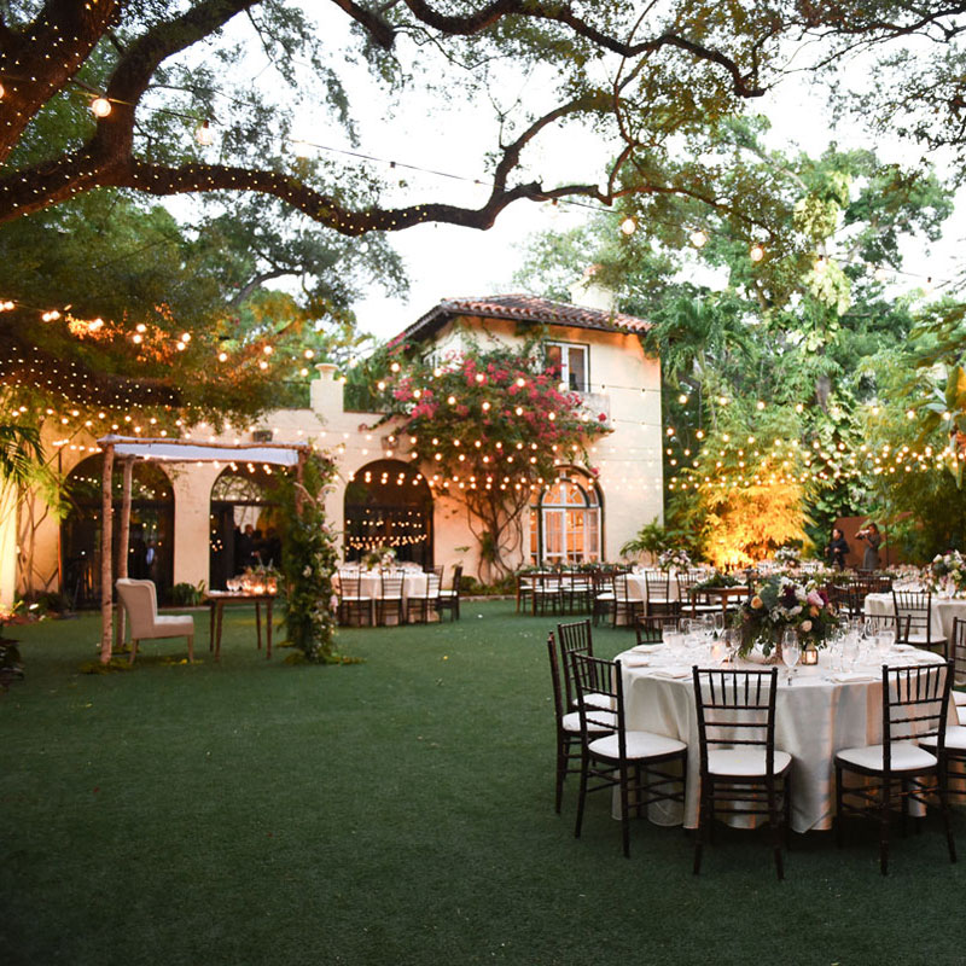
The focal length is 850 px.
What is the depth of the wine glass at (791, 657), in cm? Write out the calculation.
Endpoints: (791, 629), (791, 685)
Real size ≈ 28.7 cm
Size in pixels = 685 - 629 = 56 px
Depth = focal length × real size / size in pixels = 850 × 28.7 / 56 = 435.6 cm
